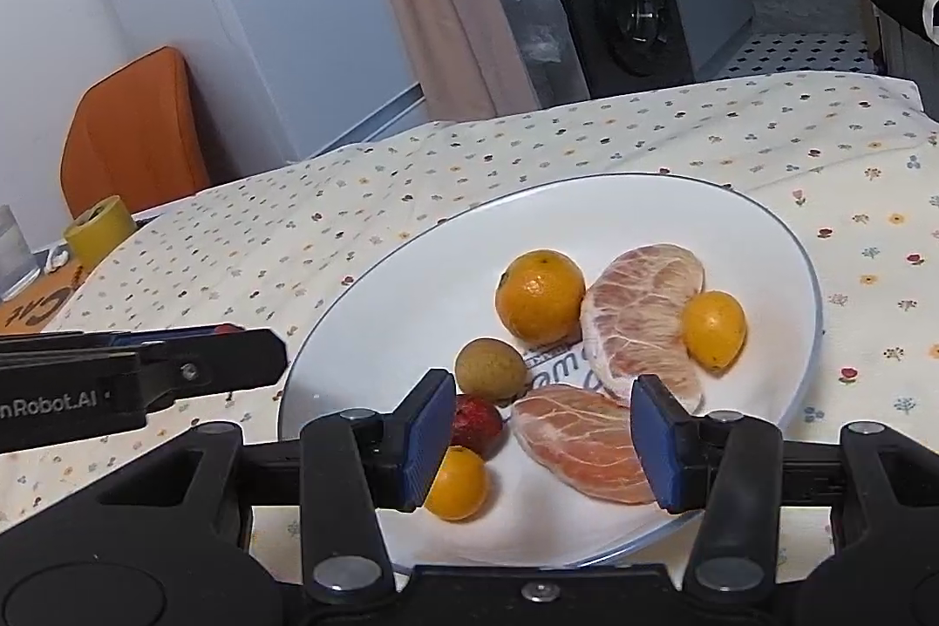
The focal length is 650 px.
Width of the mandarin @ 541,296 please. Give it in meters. 0.04 meters
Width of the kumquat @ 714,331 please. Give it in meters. 0.03 meters
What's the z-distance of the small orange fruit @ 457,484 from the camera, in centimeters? 20 centimeters
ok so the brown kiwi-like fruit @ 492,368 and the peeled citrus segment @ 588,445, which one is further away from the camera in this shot The brown kiwi-like fruit
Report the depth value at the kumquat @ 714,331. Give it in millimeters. 222 millimeters
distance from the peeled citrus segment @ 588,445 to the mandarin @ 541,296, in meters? 0.07 meters
